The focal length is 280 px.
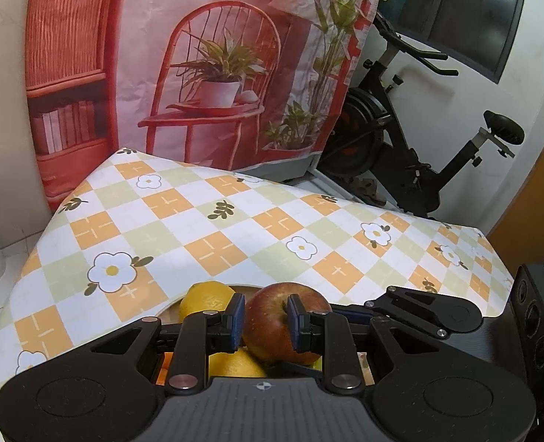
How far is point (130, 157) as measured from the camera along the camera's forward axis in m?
0.429

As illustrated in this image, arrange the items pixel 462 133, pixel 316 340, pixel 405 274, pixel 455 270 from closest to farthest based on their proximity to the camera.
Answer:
pixel 316 340 → pixel 405 274 → pixel 455 270 → pixel 462 133

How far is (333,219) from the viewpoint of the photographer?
434 mm

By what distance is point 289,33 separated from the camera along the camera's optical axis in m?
0.750

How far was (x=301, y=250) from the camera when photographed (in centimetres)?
35.7

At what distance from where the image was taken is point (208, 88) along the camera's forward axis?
0.698 metres

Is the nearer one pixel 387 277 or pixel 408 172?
pixel 387 277

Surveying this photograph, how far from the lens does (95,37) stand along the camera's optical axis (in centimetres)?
38.7

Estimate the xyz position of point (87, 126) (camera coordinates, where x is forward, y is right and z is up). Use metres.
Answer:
(0.501, -0.415, 0.222)

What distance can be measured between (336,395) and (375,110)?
4.472ft

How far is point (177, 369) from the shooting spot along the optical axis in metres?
0.062

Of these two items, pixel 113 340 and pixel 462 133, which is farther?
pixel 462 133

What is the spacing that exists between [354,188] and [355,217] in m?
1.103

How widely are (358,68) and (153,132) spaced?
3.491ft

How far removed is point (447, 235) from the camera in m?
0.511

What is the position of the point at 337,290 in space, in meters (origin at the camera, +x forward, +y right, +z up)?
(0.319, 0.080, -0.083)

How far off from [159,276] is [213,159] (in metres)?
0.679

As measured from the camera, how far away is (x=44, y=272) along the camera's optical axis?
22.1cm

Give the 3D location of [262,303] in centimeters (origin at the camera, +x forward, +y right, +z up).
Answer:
(16.7, -0.6, -5.1)

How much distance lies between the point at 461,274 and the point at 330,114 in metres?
0.981

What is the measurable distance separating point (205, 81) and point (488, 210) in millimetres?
1473

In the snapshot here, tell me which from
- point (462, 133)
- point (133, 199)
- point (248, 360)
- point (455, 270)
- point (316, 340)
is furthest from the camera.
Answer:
point (462, 133)

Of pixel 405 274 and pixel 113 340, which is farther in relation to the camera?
pixel 405 274
